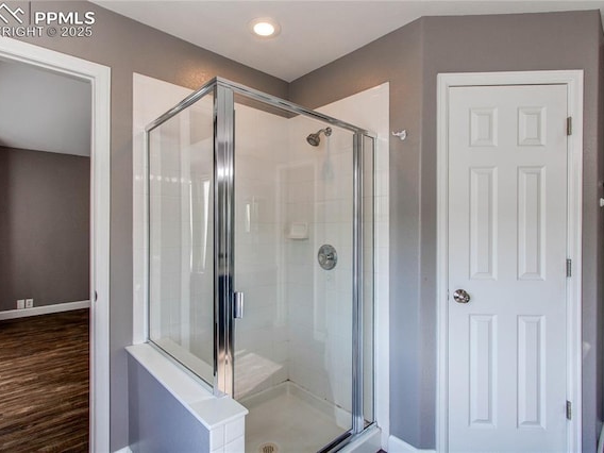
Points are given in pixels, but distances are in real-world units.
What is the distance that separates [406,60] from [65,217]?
18.0ft

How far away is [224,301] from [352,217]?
40.2 inches

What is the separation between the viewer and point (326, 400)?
220cm

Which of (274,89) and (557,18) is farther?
(274,89)

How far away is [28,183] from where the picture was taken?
186 inches

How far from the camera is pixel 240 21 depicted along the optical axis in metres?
1.85

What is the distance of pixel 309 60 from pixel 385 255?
1483 millimetres

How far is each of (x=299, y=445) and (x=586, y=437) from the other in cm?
154

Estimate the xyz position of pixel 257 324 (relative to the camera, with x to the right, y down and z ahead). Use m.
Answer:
(-0.32, 0.72, 2.33)

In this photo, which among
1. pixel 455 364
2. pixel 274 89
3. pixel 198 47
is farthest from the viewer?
pixel 274 89

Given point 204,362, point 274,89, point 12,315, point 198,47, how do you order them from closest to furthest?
point 204,362
point 198,47
point 274,89
point 12,315

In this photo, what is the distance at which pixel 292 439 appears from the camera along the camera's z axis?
1.97 meters

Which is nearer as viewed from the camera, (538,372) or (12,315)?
(538,372)

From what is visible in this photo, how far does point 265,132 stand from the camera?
2221 millimetres

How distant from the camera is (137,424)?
1654 millimetres

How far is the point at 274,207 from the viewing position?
2363 millimetres

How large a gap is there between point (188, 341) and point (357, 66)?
6.50ft

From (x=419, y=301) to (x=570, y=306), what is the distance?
77cm

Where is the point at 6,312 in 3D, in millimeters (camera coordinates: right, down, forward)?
(-4230, 1228, 4574)

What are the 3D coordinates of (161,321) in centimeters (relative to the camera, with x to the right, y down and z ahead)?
(-81, 55, 183)

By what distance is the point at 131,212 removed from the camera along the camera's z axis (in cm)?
179

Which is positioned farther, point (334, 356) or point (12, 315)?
point (12, 315)

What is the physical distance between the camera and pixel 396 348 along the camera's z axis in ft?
6.17
